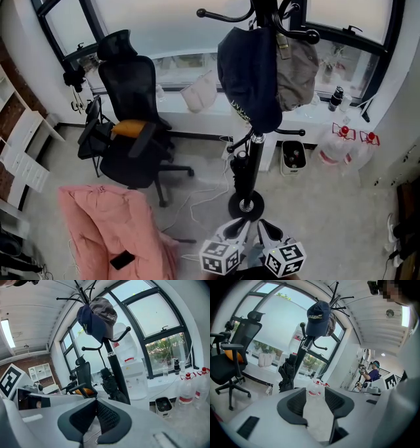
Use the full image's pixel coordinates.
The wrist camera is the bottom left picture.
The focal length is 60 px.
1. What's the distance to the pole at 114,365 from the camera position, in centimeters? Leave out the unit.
31.0
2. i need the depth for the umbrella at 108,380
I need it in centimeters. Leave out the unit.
28.4
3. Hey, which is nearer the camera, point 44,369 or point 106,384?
point 106,384
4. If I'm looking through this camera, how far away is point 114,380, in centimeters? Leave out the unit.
29.7
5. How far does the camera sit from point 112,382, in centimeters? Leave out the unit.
28.6
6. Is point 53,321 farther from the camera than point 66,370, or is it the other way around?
point 66,370
